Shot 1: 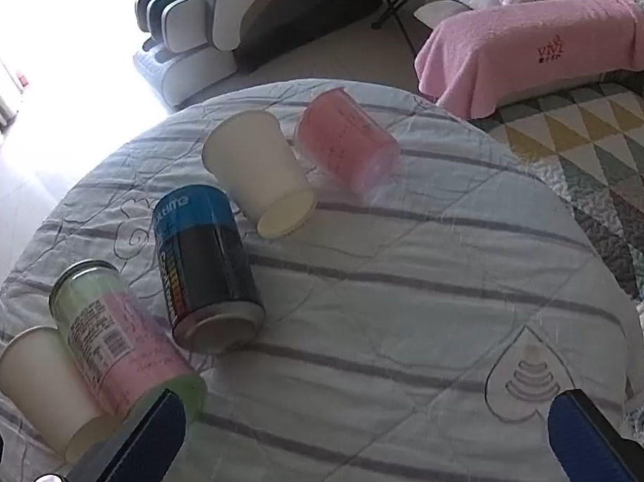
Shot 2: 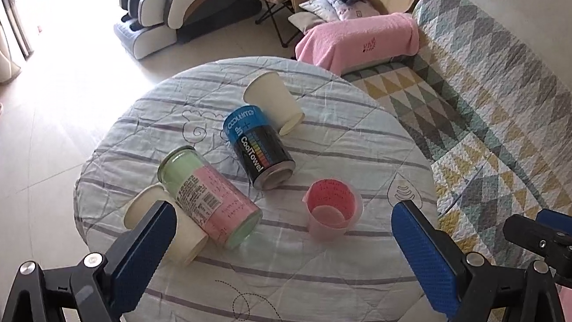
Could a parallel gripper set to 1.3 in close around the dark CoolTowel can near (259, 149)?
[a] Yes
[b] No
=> b
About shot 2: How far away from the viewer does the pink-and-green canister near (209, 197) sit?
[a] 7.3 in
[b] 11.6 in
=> b
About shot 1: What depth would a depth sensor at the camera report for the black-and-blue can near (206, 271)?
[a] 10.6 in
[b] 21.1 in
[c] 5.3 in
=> a
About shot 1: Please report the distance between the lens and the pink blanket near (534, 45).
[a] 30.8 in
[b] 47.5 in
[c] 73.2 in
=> a
